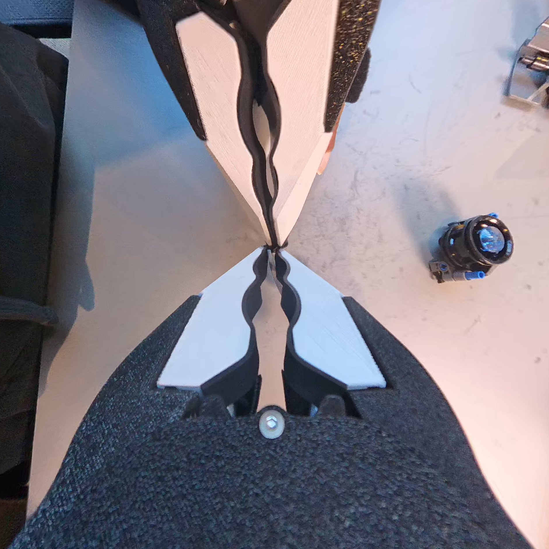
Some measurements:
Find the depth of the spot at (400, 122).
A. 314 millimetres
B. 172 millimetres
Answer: B.
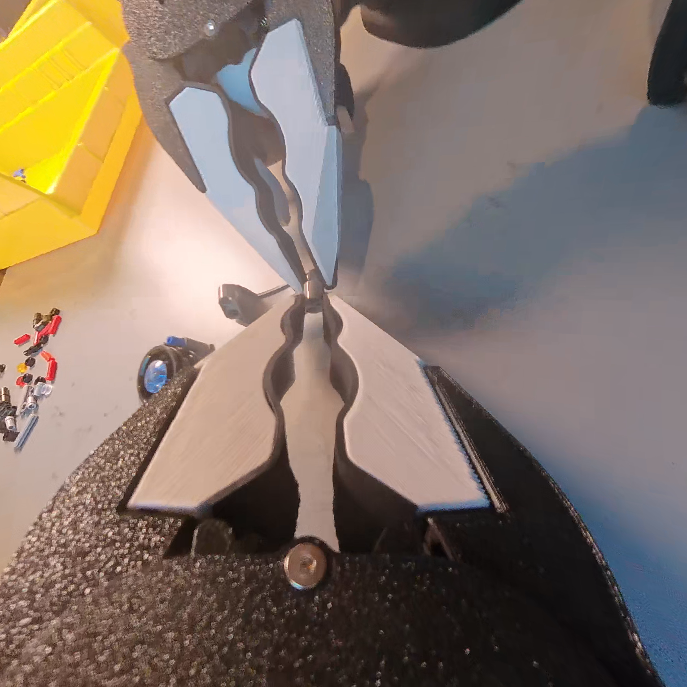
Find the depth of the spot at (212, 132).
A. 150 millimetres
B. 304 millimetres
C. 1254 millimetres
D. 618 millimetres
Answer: A.
